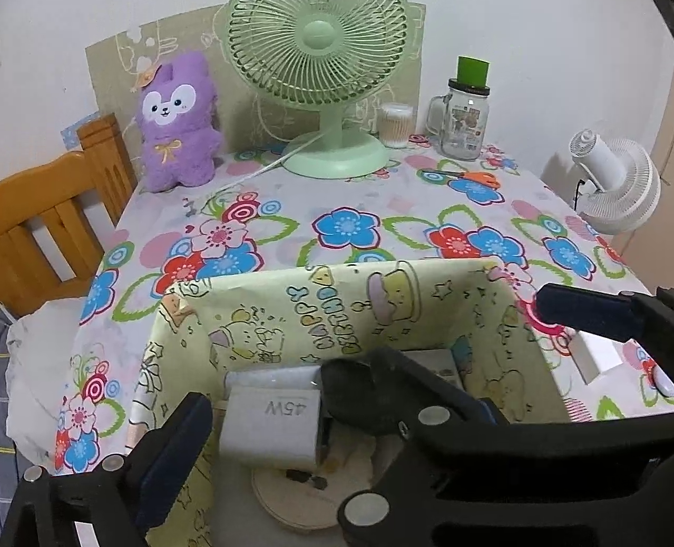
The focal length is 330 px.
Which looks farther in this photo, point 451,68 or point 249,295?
point 451,68

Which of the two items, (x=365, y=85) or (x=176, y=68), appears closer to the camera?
(x=365, y=85)

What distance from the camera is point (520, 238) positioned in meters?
0.360

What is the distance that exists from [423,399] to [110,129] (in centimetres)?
58.6

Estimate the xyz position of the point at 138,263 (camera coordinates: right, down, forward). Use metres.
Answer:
(-0.235, -0.017, 0.333)

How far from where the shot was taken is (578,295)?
0.114 metres

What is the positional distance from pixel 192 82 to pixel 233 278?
1.331 ft

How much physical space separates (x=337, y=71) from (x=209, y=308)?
0.980ft

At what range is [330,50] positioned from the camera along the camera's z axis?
11.60 inches

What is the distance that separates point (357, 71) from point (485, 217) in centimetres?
24.2

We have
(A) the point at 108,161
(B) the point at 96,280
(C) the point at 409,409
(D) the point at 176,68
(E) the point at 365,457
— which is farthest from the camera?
(A) the point at 108,161

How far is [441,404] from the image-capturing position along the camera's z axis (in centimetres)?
7.2

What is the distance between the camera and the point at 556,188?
809 millimetres

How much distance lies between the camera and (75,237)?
1.658 feet

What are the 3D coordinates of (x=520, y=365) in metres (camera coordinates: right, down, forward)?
(0.095, 0.045, 0.143)

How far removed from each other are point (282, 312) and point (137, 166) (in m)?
0.514

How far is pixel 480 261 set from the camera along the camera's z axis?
0.179m

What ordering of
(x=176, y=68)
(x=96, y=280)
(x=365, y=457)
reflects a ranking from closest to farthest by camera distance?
(x=365, y=457), (x=96, y=280), (x=176, y=68)

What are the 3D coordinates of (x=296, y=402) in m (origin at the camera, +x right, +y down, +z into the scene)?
(-0.023, 0.072, 0.171)

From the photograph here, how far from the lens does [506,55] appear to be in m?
0.516

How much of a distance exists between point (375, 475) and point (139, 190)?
0.546 meters

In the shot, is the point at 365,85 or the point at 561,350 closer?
the point at 561,350

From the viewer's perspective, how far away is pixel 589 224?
66.5 centimetres
